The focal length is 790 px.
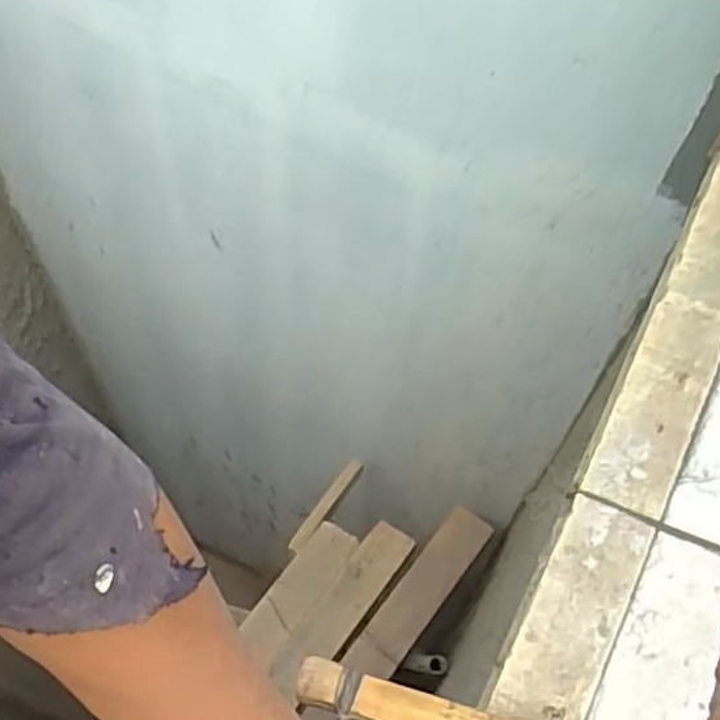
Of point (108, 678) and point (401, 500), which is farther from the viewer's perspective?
point (401, 500)

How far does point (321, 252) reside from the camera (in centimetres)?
146.6

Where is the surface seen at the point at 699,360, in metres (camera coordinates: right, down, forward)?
(0.229, 0.007, 0.576)

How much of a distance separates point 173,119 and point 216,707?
1.23m

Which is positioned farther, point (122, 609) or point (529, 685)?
point (529, 685)

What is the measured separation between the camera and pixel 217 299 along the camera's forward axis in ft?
5.62

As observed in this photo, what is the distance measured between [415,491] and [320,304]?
1.867 ft

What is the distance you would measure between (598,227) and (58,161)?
1.04 meters

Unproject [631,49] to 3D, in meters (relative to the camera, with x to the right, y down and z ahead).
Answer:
(0.295, -0.330, 0.996)

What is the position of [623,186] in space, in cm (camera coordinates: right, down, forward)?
(32.9, -20.6, 110.8)

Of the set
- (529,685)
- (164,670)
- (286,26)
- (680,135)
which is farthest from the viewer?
(286,26)

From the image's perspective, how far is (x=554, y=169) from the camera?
114.8cm

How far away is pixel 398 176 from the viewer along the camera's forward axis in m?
1.26

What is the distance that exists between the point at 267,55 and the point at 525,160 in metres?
0.40

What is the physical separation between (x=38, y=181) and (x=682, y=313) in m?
1.43

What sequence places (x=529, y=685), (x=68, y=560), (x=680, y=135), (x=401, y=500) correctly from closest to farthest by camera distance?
(x=68, y=560) < (x=529, y=685) < (x=680, y=135) < (x=401, y=500)

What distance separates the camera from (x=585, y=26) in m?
1.00

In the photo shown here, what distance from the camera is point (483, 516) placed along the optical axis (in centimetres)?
184.5

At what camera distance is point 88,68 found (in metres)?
1.38

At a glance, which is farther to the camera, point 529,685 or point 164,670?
point 529,685

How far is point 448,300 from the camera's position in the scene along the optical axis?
140.5 cm

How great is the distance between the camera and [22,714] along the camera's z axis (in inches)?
84.67

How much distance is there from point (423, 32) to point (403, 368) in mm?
660
